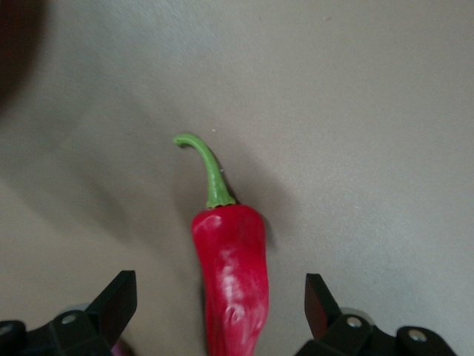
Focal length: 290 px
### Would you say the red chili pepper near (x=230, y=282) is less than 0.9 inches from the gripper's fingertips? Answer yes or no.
yes

